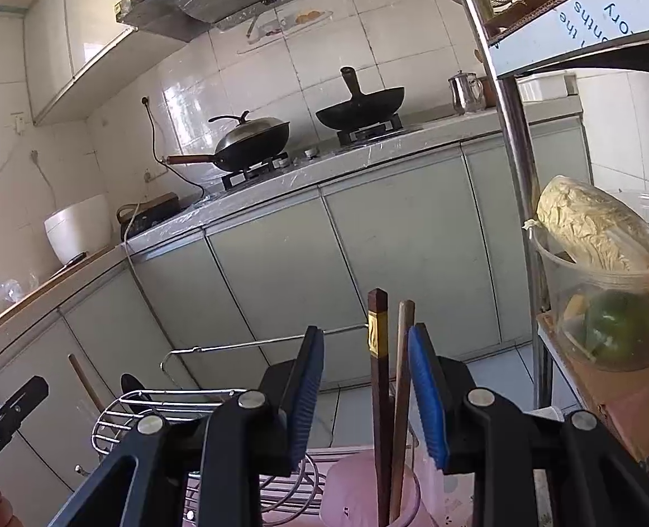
Find the real distance, not the image one, between the surface at column 249, row 143 and the surface at column 148, row 335. No need to be exact. Don't use digits. Answer: Seventy-eight centimetres.
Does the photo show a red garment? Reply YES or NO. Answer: NO.
Find the dark chopstick and give the pixel. Answer: column 380, row 406
Camera distance of the surface at column 565, row 502? No need to be exact. Don't use digits. Answer: Five centimetres.
metal shelf pole visible? Reply YES or NO. Answer: YES.
